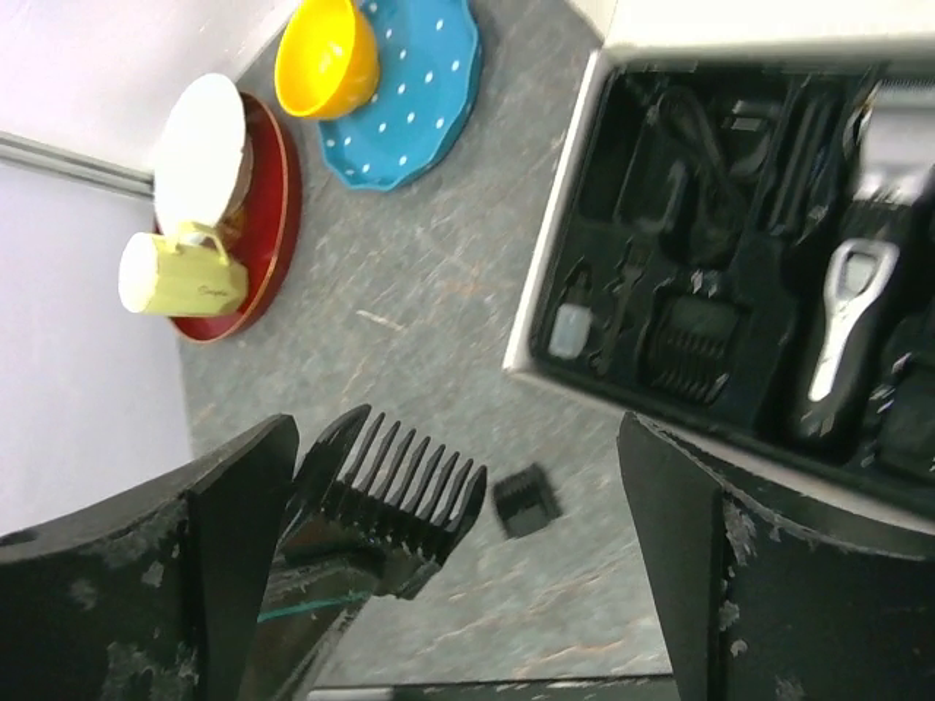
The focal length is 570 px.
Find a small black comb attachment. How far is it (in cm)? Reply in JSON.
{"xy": [358, 503], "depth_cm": 14.5}
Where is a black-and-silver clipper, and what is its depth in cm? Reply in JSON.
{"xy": [887, 215], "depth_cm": 26.0}
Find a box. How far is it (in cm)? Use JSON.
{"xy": [815, 43], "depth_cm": 27.4}
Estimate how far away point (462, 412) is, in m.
0.466
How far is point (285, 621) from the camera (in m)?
0.150
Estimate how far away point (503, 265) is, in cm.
45.0
